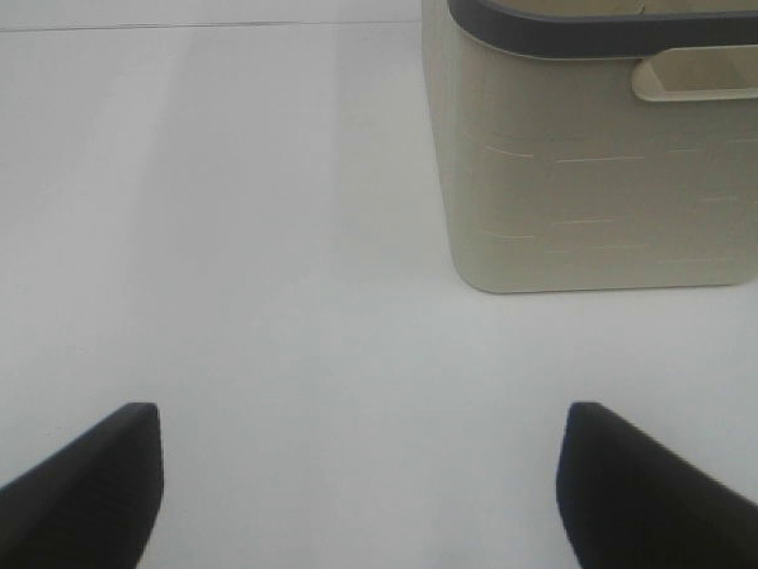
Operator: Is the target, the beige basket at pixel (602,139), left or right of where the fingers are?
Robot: For the beige basket at pixel (602,139), it's right.
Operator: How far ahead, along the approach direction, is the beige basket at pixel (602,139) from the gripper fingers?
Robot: 0.244m more.
